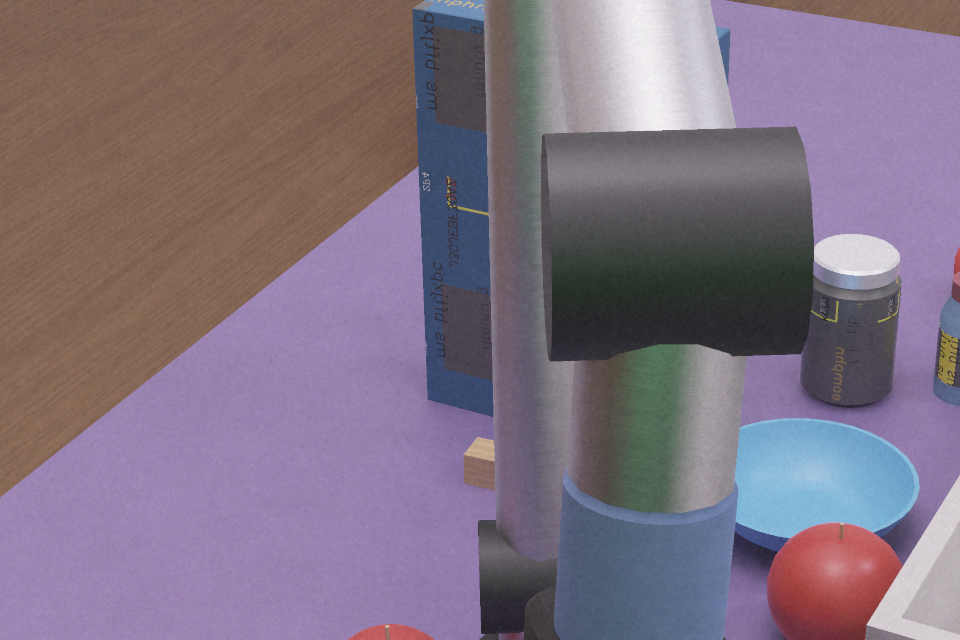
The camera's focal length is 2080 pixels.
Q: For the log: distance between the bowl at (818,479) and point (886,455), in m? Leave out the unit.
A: 0.05
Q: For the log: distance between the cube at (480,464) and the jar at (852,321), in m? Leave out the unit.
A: 0.28
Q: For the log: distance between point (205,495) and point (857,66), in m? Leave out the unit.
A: 0.91
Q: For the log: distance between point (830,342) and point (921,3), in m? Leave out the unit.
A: 2.58
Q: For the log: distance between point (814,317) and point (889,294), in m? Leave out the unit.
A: 0.05
